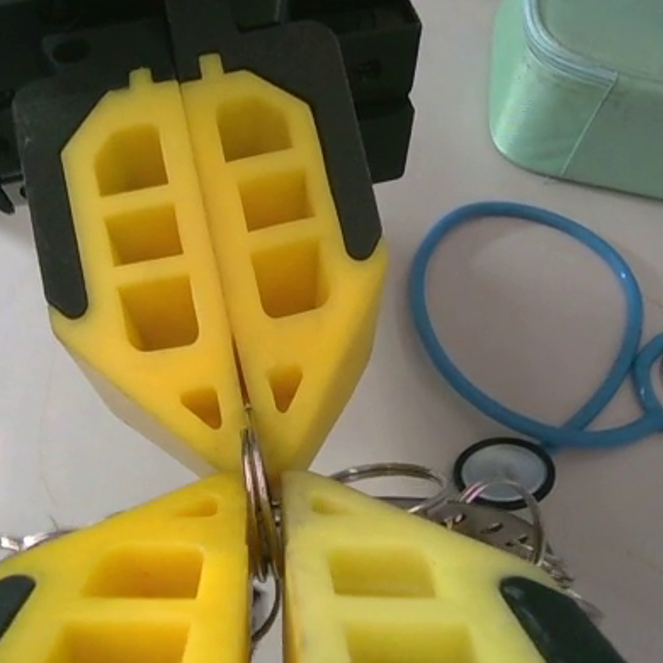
Moving the blue stethoscope the least distance sideways to touch a side border, which border, left or right, would it touch?
(a) left
(b) right
b
Sorting the image centre and the mint green case at <648, 38> by x ascending, which comes first, the object or the centre?
(a) the centre
(b) the object
a
Turn this photo upside down. Is the blue stethoscope then to the left or right of the gripper?
(a) left
(b) right
a
